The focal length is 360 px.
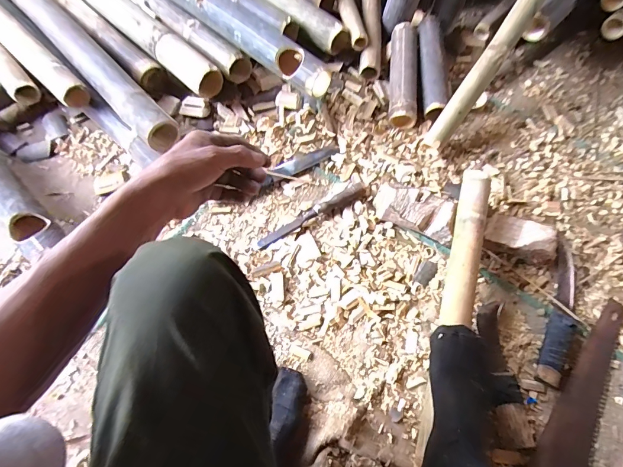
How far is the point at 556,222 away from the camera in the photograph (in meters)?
0.677

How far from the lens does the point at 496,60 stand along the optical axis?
2.223 ft

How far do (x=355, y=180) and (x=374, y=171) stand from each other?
44mm

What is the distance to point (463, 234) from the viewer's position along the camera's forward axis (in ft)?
1.947

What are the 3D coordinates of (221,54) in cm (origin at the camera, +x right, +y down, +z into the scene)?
(-18.0, -36.9, 76.1)

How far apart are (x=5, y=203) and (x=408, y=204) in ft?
2.227

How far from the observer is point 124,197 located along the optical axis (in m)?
0.358

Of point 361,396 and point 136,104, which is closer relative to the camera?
point 361,396

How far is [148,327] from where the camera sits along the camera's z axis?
0.905 ft

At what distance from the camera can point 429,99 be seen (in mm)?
743

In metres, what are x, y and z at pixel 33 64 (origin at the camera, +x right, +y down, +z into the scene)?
(-0.513, -0.317, 0.732)

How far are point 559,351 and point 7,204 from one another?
3.146ft

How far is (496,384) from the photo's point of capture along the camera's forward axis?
1.853ft

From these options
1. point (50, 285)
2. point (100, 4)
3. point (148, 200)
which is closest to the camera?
point (50, 285)

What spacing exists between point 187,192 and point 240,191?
9.0cm

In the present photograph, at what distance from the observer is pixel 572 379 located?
0.570 m

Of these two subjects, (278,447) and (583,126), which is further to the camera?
(583,126)

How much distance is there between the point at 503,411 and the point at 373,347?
0.229m

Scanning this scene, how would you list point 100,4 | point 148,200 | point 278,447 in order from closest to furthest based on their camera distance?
point 148,200, point 278,447, point 100,4

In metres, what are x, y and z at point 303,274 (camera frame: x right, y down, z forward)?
(-0.012, 0.077, 0.670)

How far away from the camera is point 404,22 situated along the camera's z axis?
2.636ft

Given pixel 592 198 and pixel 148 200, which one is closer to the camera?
pixel 148 200

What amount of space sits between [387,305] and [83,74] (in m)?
0.721
